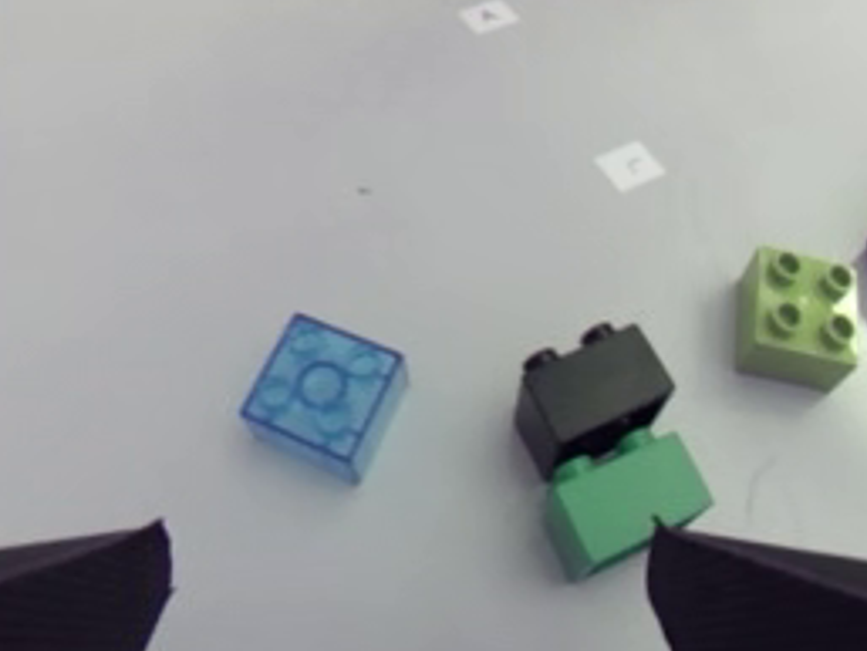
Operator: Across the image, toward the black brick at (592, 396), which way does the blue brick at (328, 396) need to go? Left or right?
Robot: right
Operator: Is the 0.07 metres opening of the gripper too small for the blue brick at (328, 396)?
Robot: nope
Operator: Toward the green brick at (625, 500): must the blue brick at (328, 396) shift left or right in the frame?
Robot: right
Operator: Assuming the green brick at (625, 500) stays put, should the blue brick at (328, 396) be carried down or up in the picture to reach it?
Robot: down
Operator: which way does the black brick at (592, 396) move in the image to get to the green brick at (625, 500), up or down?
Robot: down
